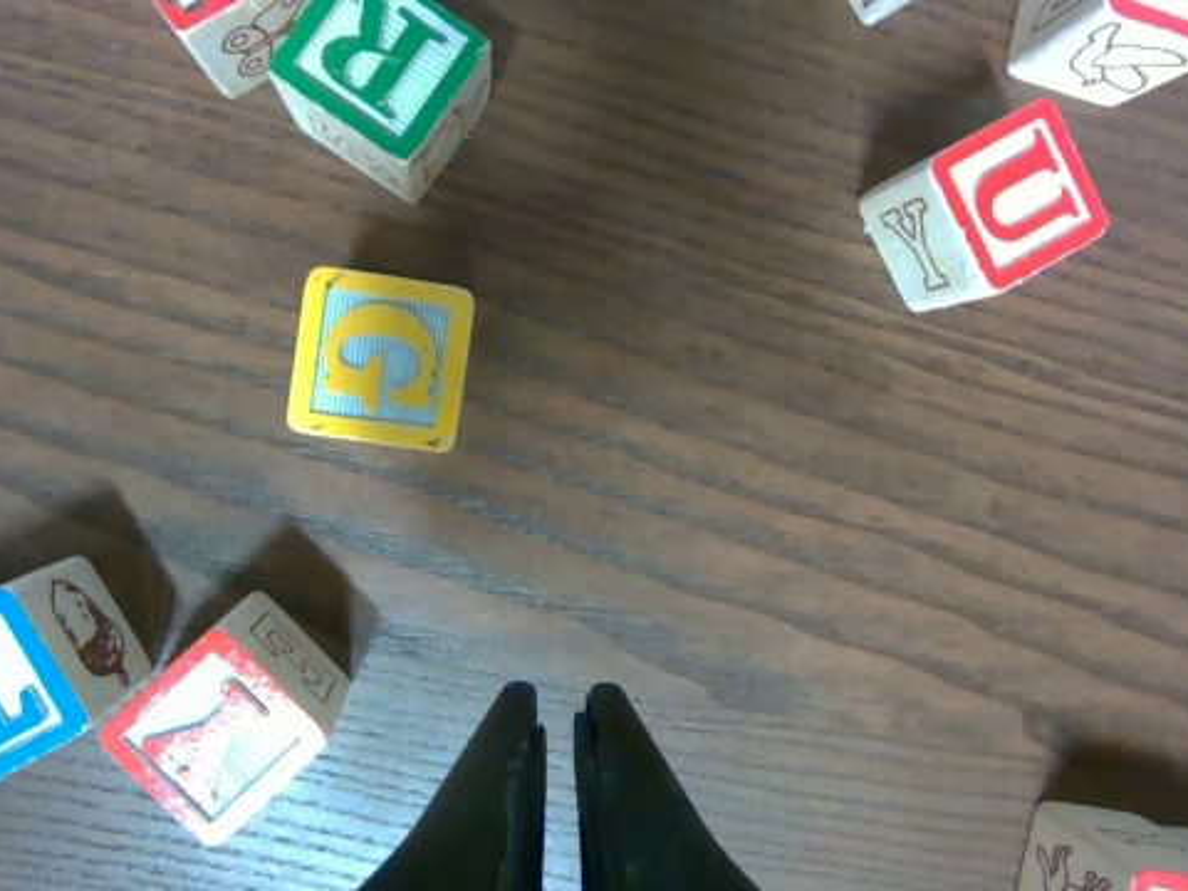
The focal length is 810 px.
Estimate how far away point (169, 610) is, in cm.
17.1
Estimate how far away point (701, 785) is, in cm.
18.6
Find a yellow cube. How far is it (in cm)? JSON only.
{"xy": [384, 325], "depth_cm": 14.4}
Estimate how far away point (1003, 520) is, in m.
0.192
